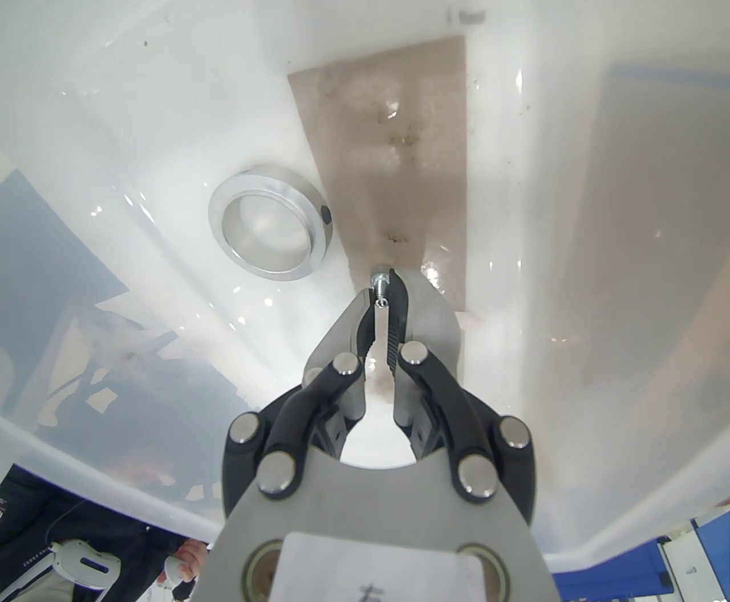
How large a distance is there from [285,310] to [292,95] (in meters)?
0.110

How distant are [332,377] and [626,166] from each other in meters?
0.128

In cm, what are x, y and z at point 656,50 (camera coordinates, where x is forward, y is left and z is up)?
(8.0, -9.3, 7.7)

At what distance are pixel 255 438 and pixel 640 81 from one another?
0.162m

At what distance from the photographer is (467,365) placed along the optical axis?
0.621ft

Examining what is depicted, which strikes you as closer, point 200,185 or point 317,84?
point 317,84

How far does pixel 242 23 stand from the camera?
83 millimetres

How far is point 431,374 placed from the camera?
82 mm

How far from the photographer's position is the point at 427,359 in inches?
3.43

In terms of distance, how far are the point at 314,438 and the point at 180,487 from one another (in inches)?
4.46

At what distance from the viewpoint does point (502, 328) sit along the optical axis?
0.166 metres

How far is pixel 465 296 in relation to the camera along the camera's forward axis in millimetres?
152

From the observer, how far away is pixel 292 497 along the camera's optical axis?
5.5 cm

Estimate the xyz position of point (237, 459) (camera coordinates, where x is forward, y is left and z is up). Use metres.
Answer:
(0.065, 0.033, -0.043)

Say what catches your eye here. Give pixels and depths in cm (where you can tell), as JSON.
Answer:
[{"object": "silver metal ring", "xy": [268, 229]}, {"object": "clear plastic bin", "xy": [86, 131]}, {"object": "small threaded screw", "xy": [380, 283], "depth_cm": 13.4}]

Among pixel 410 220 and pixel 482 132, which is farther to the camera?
pixel 410 220

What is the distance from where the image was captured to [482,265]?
0.139 metres

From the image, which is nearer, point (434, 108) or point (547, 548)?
point (434, 108)
